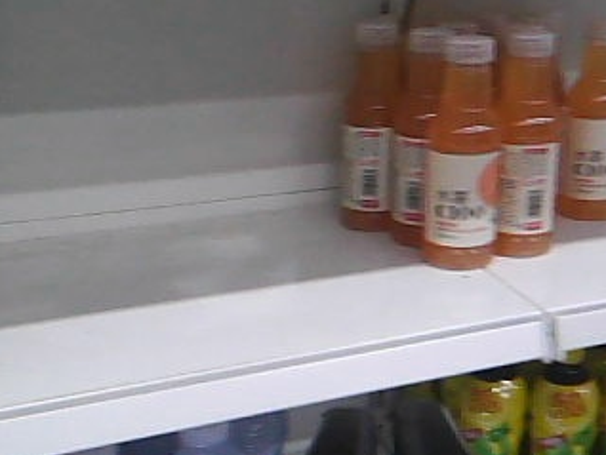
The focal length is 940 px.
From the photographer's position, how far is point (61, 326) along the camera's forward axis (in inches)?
27.25

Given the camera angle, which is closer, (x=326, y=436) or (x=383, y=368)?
(x=326, y=436)

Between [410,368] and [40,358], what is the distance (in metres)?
0.249

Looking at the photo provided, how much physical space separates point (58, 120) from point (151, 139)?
0.083m

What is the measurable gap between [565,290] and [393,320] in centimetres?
14.0

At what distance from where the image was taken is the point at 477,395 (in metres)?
0.817

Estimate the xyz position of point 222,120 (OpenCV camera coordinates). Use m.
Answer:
(-0.075, -0.099, 0.886)

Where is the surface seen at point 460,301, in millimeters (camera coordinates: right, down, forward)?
(120, 57, 714)

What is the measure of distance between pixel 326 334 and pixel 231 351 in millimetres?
72

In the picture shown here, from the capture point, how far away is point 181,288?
2.464 feet

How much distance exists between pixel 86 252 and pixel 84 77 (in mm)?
163

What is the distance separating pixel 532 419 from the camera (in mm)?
833

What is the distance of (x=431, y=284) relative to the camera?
746mm

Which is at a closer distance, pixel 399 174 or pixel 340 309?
pixel 340 309

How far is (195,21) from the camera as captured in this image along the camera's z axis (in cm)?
88.0

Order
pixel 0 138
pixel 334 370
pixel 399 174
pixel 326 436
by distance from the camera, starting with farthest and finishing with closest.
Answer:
pixel 0 138
pixel 399 174
pixel 334 370
pixel 326 436

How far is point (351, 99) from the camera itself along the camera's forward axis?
0.827 metres

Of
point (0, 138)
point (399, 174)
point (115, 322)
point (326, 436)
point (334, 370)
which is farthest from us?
point (0, 138)

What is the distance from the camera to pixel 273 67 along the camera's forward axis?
884 millimetres

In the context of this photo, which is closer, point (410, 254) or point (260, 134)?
point (410, 254)

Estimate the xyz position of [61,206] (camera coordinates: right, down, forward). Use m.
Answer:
(-0.215, -0.019, 0.868)

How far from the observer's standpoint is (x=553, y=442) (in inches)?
32.54

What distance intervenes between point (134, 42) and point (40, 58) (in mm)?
81
